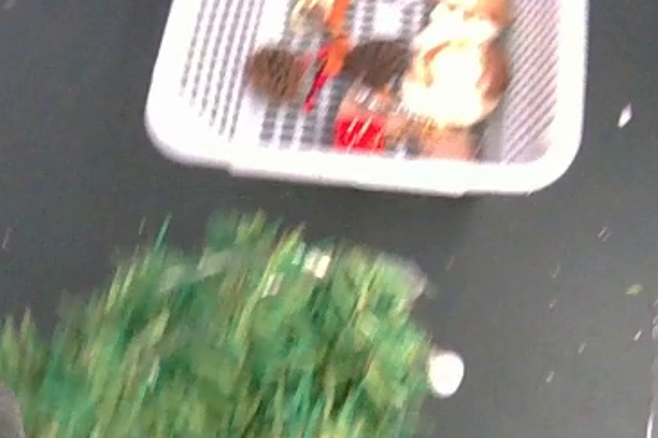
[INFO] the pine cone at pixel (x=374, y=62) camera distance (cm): 52.4
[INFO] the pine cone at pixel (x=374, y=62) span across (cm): 4.6
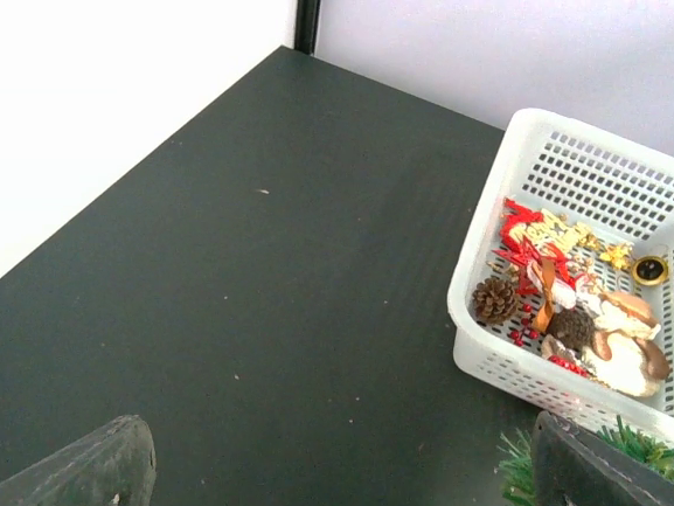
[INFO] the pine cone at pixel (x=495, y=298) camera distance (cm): 43.2
